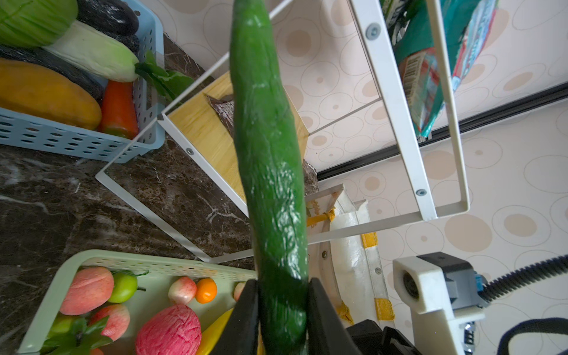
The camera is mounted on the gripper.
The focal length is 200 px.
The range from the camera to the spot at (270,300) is 7.5 centimetres.
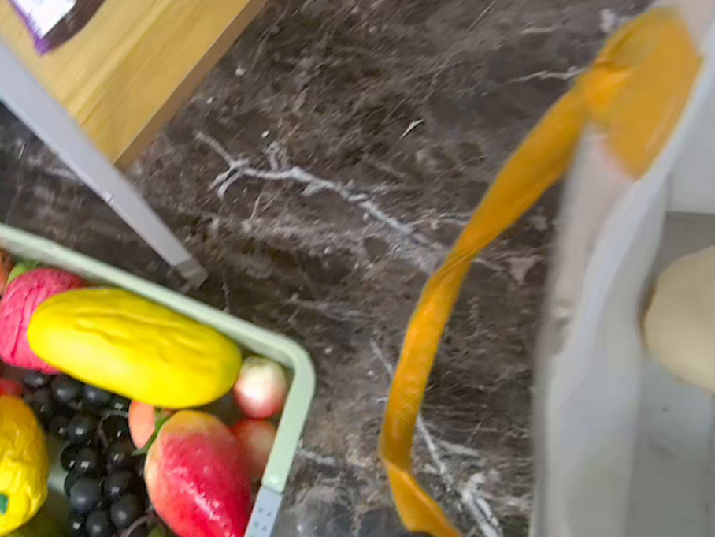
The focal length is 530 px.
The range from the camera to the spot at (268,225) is 37.2 centimetres.
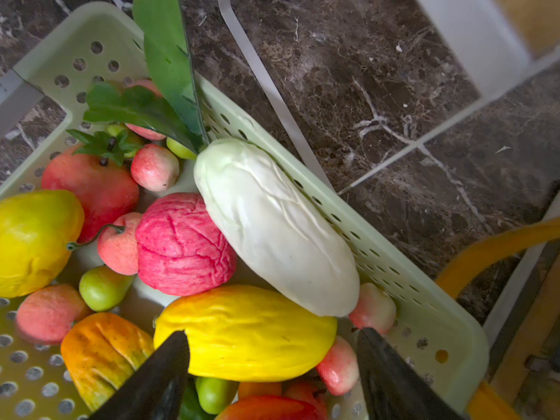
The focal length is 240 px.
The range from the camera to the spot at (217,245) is 14.6 centimetres.
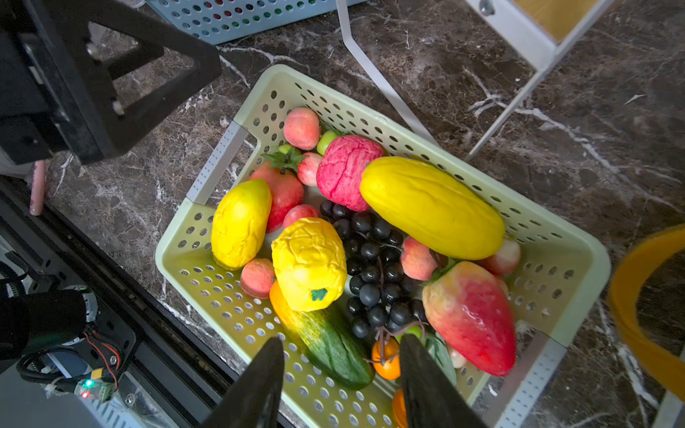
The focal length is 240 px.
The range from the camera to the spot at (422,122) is 26.8 centimetres.
